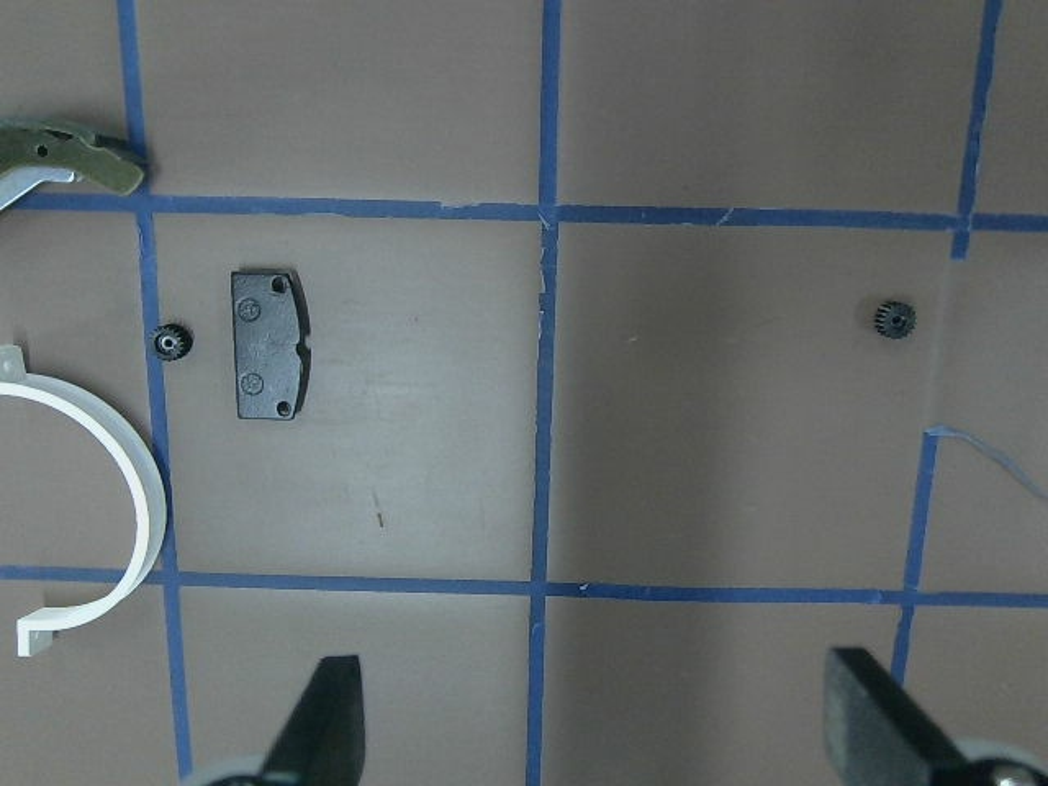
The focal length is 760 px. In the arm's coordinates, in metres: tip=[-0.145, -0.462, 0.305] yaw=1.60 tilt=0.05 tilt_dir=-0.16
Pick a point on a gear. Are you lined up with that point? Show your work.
Gear: at (896, 318)
Going straight down, the gripper lands at: (556, 404)
Gap right in the picture ≈ 0.204 m
Gap up in the picture ≈ 0.050 m
Picture right, in the arm's axes = (cos(yaw), sin(yaw)) = (cos(1.60), sin(1.60)) = (-0.029, 1.000)
Picture up, in the arm's axes = (-sin(yaw), cos(yaw)) = (-1.000, -0.029)
Move = gap right × picture right + gap up × picture up = 0.204 × (-0.029, 1.000) + 0.050 × (-1.000, -0.029) = (-0.056, 0.203) m
Target = tip + move = (-0.145, -0.462) + (-0.056, 0.203) = (-0.201, -0.259) m
Length of the move = √((-0.056)² + 0.203²) = 0.211 m
Lined up (within 0.02 m)? 0.211 ≥ 0.02, so no
